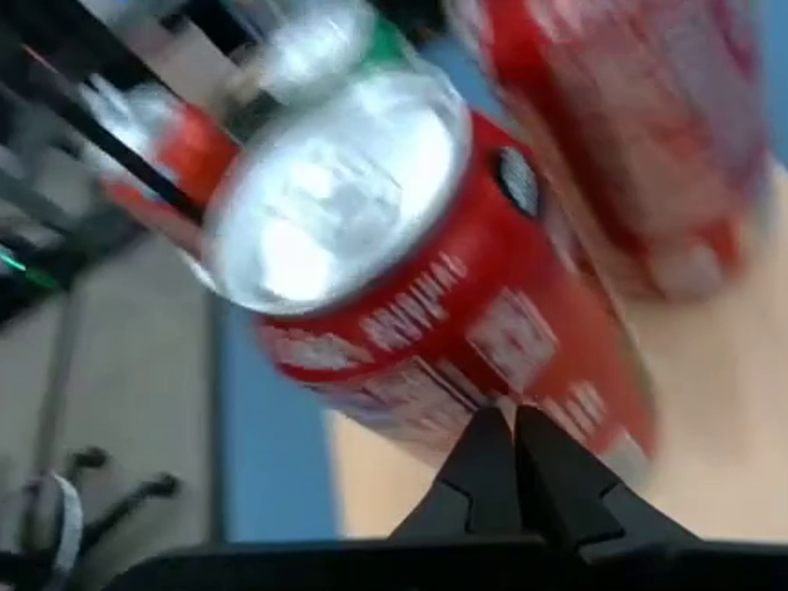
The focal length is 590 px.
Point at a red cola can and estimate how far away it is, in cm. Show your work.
Location: (432, 319)
Edges: (294, 380), (552, 247)
Apparent span = √((552 − 294)² + (380 − 247)²) = 290 px
Actual span ≈ 5.6 cm
Depth = focal length × actual span ÷ apparent span = 590 × 5.6 ÷ 290 = 11.4 cm
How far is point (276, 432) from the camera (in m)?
0.32
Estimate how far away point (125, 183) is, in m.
0.28
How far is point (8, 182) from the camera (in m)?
2.39
